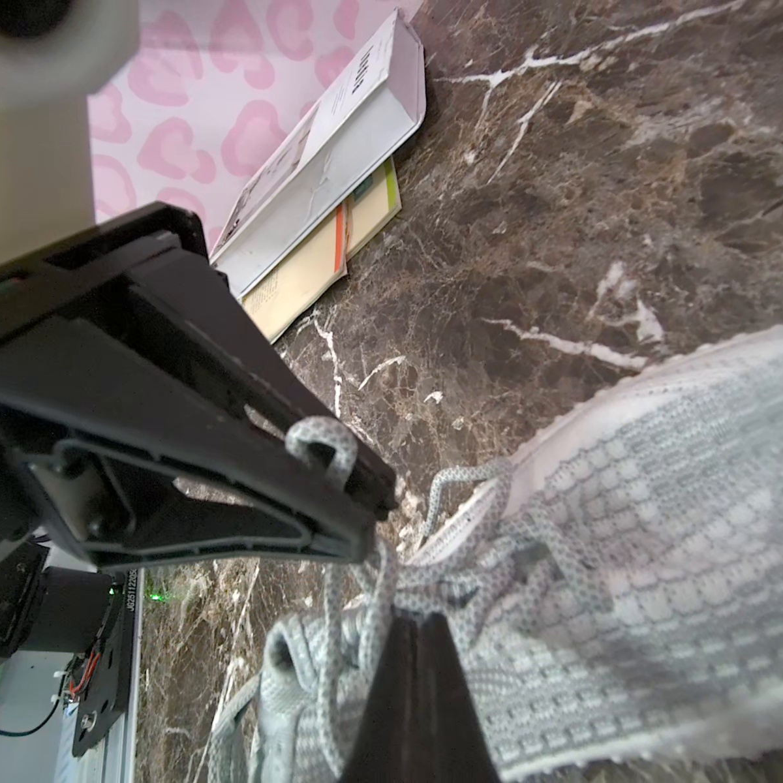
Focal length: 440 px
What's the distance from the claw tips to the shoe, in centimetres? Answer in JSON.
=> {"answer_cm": 7.5}
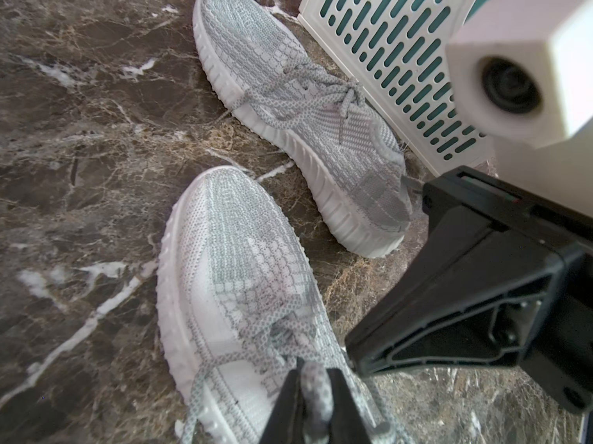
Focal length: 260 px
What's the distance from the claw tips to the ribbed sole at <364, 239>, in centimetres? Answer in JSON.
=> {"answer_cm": 12.7}
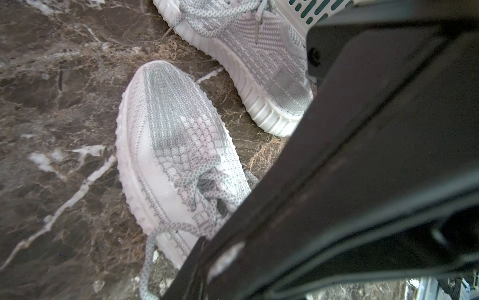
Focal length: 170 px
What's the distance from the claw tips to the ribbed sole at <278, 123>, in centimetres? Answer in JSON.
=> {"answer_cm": 12.3}
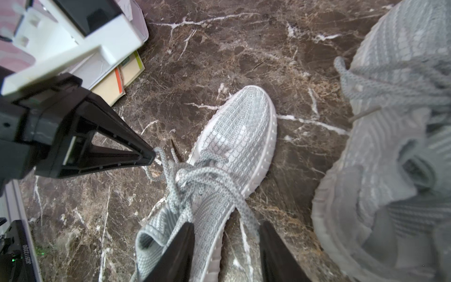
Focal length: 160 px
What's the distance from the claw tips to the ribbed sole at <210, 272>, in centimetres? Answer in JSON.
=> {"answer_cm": 8.7}
